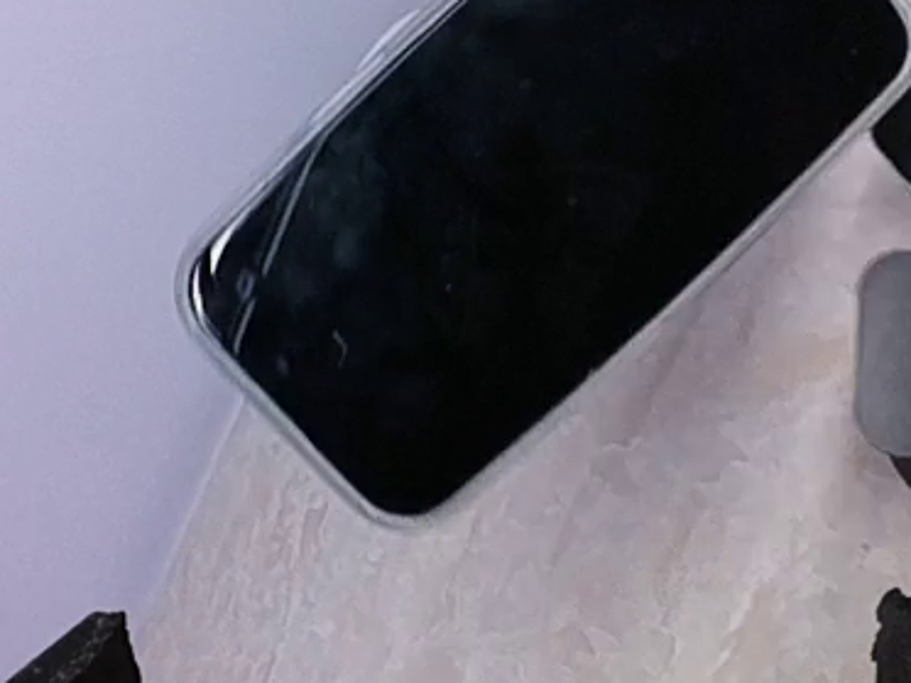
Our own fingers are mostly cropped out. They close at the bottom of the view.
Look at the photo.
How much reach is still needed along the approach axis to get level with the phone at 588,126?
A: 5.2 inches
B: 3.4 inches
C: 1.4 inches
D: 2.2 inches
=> B
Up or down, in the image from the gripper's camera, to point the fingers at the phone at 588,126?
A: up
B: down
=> A
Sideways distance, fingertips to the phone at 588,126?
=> Right 0.6 inches.
